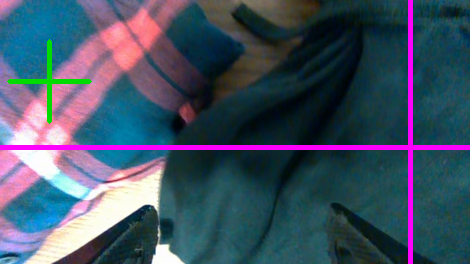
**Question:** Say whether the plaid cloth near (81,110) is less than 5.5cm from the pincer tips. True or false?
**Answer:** false

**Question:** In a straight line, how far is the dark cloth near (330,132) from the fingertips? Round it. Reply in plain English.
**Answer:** The straight-line distance between the gripper tips and the dark cloth near (330,132) is 6cm.

